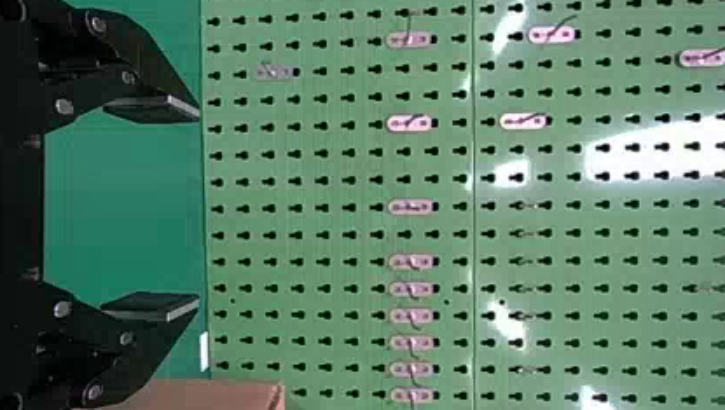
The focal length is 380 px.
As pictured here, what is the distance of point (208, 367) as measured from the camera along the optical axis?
63.9 cm

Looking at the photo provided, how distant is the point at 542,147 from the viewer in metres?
0.610

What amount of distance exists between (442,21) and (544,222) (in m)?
0.356

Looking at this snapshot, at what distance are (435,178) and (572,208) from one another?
221mm

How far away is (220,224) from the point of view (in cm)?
62.4

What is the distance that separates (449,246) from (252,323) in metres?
0.350

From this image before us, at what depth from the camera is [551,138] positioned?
593 mm

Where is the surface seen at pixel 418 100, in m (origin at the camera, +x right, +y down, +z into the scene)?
(0.089, -0.167, 0.603)

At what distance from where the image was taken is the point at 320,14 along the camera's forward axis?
24.69 inches

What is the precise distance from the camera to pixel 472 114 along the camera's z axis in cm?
59.8

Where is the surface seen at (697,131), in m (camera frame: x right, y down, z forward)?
(0.515, -0.113, 0.580)

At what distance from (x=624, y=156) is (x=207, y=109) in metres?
0.673

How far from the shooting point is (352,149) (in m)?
0.627

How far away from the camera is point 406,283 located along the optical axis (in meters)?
0.612

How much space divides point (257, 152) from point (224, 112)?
8.8 centimetres

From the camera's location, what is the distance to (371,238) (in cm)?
61.0

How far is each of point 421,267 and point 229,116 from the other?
40.2 cm

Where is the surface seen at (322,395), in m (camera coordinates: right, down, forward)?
(-0.068, 0.322, 0.632)
